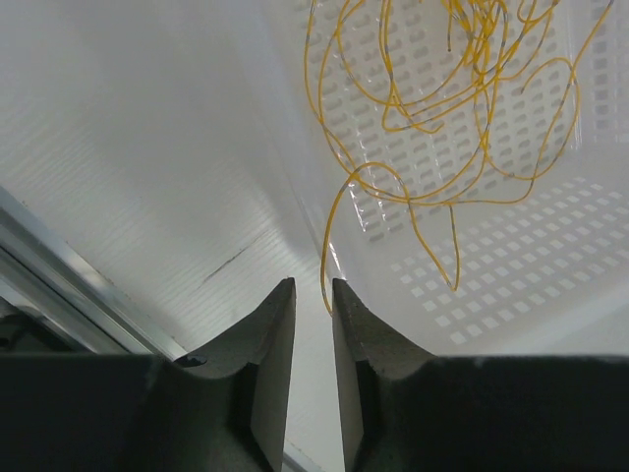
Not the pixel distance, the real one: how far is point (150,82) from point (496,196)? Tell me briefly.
9.5 inches or so.
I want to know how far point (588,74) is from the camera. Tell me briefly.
Estimated at 10.2 inches.
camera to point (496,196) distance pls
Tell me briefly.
It's roughly 11.2 inches from the lens.
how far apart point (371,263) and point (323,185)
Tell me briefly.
I'd say 2.7 inches.
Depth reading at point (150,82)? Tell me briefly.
Maybe 8.3 inches.
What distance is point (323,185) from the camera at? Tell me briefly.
It's about 9.9 inches away.
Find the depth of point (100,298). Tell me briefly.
9.6 inches, roughly.
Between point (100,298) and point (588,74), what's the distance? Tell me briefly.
Close to 14.1 inches.
